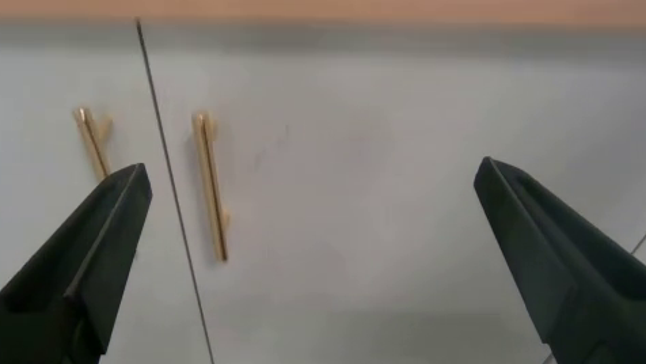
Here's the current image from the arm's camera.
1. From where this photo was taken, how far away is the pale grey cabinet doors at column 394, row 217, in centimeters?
It's roughly 35.4 centimeters from the lens.
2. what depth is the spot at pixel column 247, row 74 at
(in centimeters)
Roughly 26.7 centimeters.
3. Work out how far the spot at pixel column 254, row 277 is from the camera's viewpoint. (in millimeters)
412 millimeters from the camera.
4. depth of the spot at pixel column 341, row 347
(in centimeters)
Estimated at 50.9 centimeters.
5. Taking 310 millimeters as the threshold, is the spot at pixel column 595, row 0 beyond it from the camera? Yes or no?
no
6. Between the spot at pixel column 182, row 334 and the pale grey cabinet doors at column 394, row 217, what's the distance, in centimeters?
approx 30.0 centimeters
